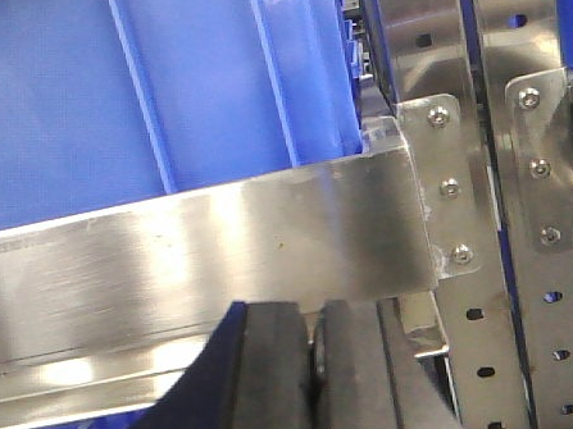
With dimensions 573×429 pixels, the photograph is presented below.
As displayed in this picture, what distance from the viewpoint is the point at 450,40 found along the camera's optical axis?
0.372 meters

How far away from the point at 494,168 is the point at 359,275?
0.166 meters

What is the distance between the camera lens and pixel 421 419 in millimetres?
81

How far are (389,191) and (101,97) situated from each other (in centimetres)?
14.2

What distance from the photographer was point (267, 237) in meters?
0.290

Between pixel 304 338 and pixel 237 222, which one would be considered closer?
pixel 304 338

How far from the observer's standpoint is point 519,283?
0.437m

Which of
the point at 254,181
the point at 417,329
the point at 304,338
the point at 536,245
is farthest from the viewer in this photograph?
the point at 536,245

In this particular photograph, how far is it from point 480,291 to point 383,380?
0.373m

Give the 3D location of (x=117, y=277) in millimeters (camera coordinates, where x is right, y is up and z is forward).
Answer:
(-78, -29, 299)

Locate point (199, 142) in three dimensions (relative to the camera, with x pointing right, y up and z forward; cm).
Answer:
(-4.2, 3.5, 30.3)

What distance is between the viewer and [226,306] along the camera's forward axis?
0.982 ft

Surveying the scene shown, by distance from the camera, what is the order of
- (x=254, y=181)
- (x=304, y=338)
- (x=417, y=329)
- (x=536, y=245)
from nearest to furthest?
(x=304, y=338) < (x=254, y=181) < (x=417, y=329) < (x=536, y=245)

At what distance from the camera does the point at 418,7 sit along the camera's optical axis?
1.189 ft

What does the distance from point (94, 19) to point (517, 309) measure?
0.335 metres

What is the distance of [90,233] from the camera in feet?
0.970

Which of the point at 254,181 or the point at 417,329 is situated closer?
the point at 254,181

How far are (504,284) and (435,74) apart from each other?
156mm

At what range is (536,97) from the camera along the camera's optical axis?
387mm

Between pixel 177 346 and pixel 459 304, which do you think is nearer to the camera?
pixel 177 346

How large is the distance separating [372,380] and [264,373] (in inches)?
0.59

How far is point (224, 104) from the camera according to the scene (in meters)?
0.297

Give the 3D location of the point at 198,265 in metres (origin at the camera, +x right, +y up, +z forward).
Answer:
(-0.041, -0.023, 0.295)
